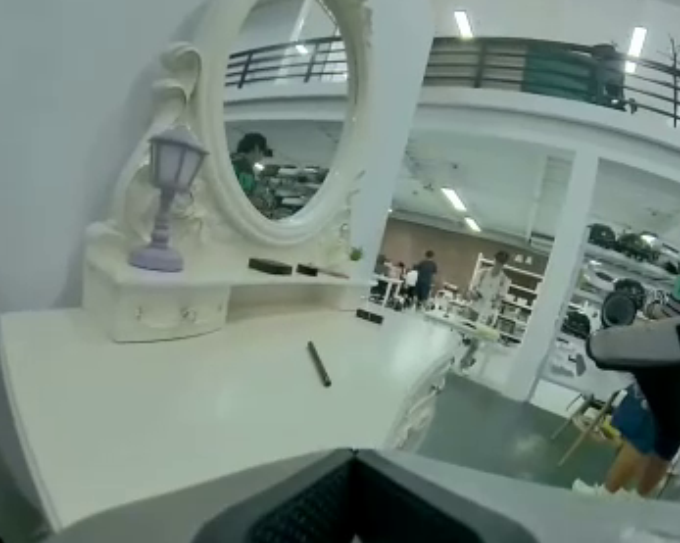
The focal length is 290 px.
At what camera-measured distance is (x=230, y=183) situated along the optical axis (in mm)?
510

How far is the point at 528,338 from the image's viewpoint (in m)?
2.36

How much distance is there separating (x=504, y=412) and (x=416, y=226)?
121.04 inches

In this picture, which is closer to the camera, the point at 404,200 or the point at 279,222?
the point at 279,222

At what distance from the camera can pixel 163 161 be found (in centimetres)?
32.9

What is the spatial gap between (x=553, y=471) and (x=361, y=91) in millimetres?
2189

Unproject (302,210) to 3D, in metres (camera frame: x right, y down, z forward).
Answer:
(-0.099, -0.162, 0.783)

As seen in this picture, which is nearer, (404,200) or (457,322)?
(457,322)

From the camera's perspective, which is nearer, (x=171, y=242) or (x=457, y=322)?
(x=171, y=242)

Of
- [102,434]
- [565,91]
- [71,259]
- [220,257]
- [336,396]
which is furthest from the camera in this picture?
[565,91]

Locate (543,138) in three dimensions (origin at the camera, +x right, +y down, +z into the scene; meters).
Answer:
(1.896, -1.300, 2.376)

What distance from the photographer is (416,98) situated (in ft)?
3.89

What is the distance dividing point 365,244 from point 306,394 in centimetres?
79.7

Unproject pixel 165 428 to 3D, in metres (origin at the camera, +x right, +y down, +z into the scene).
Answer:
(-0.148, 0.129, 0.208)

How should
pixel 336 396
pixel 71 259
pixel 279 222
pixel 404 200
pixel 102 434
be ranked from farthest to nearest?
pixel 404 200 > pixel 279 222 > pixel 71 259 > pixel 336 396 > pixel 102 434

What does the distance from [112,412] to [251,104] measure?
481.1 cm

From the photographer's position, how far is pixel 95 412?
192 mm

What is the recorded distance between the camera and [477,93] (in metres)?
2.67

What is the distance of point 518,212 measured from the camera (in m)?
3.64

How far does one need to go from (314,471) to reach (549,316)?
2.87m

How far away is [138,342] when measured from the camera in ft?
1.08

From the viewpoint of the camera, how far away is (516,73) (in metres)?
2.61

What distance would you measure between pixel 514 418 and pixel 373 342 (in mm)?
2166
